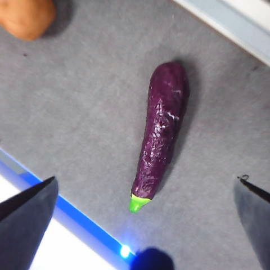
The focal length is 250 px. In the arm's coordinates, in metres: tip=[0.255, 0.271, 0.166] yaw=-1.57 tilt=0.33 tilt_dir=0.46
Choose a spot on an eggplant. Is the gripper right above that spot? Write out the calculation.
Eggplant: at (161, 129)
Where the gripper would land: (166, 149)
Offset right in the picture ≈ -0.005 m
Offset up in the picture ≈ 0.021 m
Picture right, in the arm's axes = (cos(yaw), sin(yaw)) = (cos(-1.57), sin(-1.57)) = (0.001, -1.000)
Picture up, in the arm's axes = (-sin(yaw), cos(yaw)) = (1.000, 0.001)
Move = offset right * picture right + offset up * picture up = -0.005 * (0.001, -1.000) + 0.021 * (1.000, 0.001) = (0.021, 0.005) m
New position = tip + move = (0.255, 0.271) + (0.021, 0.005) = (0.276, 0.276) m
Distance to move = sqrt(0.021^2 + 0.005^2) = 0.022 m
Lined up (within 0.02 m)? 0.022 >= 0.02, so no
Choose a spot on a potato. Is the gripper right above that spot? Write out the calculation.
Potato: at (21, 16)
Where the gripper would land: (166, 149)
Offset right in the picture ≈ -0.141 m
Offset up in the picture ≈ 0.127 m
Picture right, in the arm's axes = (cos(yaw), sin(yaw)) = (cos(-1.57), sin(-1.57)) = (0.001, -1.000)
Picture up, in the arm's axes = (-sin(yaw), cos(yaw)) = (1.000, 0.001)
Move = offset right * picture right + offset up * picture up = -0.141 * (0.001, -1.000) + 0.127 * (1.000, 0.001) = (0.127, 0.141) m
New position = tip + move = (0.255, 0.271) + (0.127, 0.141) = (0.382, 0.412) m
Distance to move = sqrt(0.127^2 + 0.141^2) = 0.190 m
Lined up (within 0.02 m)? 0.190 >= 0.02, so no
